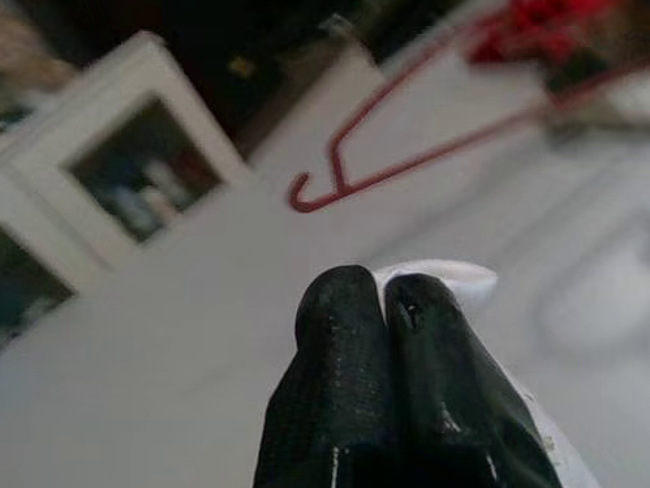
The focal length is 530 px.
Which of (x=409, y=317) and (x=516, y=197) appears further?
(x=516, y=197)

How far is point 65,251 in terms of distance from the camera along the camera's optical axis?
36.17 inches

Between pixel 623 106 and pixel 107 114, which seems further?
pixel 107 114

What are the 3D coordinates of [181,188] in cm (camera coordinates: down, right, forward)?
(-12.3, -32.1, 119.0)

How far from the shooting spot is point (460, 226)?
0.377 meters

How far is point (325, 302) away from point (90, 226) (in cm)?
96.0

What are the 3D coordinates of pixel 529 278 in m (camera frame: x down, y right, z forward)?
(0.020, 0.118, 0.304)

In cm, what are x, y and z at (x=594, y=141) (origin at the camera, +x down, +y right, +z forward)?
(-7.2, 18.9, 36.8)

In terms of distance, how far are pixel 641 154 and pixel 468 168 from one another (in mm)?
129

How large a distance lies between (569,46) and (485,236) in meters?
0.183

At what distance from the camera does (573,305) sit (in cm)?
27.5

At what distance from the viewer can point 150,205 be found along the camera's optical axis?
110.4 cm

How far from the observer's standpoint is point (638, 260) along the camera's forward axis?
10.84 inches

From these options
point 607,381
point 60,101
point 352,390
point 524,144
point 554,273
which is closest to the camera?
point 352,390

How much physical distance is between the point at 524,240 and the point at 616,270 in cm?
6.3

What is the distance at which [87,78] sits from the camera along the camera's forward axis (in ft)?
3.126

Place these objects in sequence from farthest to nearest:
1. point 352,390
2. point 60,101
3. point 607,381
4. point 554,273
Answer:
point 60,101 > point 554,273 > point 607,381 > point 352,390

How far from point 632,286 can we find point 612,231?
4.4cm

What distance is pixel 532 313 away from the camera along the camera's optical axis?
0.933 feet

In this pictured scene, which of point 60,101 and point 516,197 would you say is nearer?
point 516,197

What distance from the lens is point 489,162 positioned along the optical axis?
16.58 inches

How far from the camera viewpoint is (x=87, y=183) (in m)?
1.008

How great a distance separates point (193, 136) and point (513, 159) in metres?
0.826
